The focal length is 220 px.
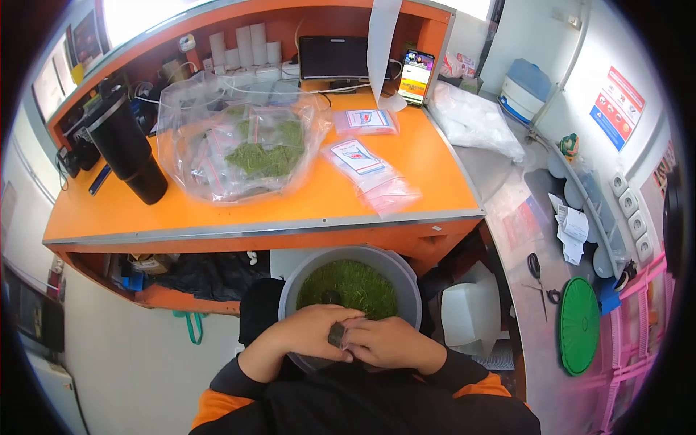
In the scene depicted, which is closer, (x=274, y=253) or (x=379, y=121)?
(x=379, y=121)

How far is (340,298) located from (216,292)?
73.3cm

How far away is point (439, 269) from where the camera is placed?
3.518 feet

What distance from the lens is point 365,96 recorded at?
53.7 centimetres

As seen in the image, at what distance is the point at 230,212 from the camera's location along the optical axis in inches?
12.69

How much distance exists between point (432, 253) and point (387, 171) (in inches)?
9.96

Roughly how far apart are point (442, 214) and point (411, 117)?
0.400m

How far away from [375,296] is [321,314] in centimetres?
22.1

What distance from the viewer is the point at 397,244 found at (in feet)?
1.338

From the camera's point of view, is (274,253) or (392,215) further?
(274,253)

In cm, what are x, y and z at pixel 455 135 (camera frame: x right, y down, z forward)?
(29.0, -22.0, 48.3)

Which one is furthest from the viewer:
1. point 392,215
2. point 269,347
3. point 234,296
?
point 234,296

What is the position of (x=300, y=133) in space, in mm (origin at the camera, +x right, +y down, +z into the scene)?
(-69, -153, 362)

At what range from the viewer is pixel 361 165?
1.167ft

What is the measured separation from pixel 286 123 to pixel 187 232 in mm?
253

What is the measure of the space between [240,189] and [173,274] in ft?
3.341

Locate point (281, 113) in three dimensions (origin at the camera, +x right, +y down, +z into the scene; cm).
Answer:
(-11.6, -21.1, 38.8)

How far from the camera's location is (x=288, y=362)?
1.032 feet

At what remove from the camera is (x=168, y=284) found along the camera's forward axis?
0.871 meters

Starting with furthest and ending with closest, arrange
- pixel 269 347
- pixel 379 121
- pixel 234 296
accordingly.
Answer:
pixel 234 296 > pixel 379 121 > pixel 269 347

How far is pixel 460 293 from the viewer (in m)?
0.590

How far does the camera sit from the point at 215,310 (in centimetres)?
86.4
